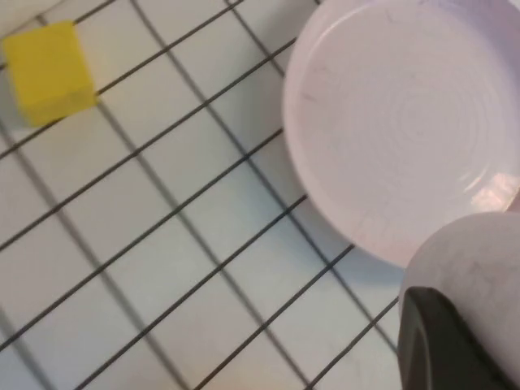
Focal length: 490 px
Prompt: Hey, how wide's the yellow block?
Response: Around 0.044 m, I'd say.

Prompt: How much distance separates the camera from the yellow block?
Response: Somewhere near 0.291 m.

